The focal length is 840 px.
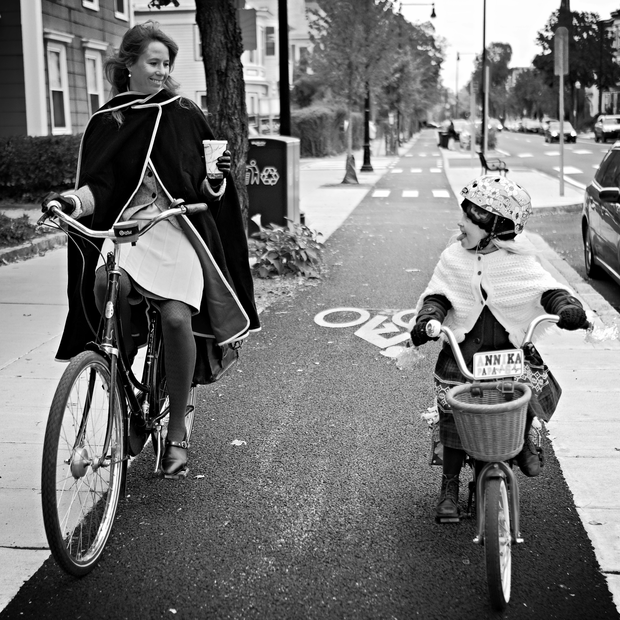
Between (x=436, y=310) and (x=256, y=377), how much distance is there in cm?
270

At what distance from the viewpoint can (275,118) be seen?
4850cm

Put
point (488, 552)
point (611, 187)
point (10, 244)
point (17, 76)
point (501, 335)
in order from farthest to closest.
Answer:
point (17, 76)
point (10, 244)
point (611, 187)
point (501, 335)
point (488, 552)

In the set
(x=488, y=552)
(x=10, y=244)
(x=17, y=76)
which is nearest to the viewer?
(x=488, y=552)

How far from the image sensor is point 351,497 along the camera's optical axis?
3.87m

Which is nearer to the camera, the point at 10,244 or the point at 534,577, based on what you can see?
the point at 534,577

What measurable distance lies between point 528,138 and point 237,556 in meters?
78.3

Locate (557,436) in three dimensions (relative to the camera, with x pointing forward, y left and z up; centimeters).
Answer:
(460, -136, -69)

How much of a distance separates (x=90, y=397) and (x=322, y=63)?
22.7 meters

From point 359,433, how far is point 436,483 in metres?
0.77

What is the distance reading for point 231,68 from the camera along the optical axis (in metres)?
9.13

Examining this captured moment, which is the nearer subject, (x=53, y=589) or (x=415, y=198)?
(x=53, y=589)

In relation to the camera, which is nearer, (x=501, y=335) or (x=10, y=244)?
(x=501, y=335)

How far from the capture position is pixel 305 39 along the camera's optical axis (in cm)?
5822

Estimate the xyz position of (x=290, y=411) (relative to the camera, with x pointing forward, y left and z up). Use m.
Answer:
(5.06, 0.12, -0.61)

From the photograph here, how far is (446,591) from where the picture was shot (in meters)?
3.07

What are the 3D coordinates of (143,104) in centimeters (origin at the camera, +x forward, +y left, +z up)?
(379, 75, 92)

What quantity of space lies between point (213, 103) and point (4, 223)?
369cm

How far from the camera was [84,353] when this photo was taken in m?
3.13

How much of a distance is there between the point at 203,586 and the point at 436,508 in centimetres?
105

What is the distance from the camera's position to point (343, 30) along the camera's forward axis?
942 inches

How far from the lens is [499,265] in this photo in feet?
11.0

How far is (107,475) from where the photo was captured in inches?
141
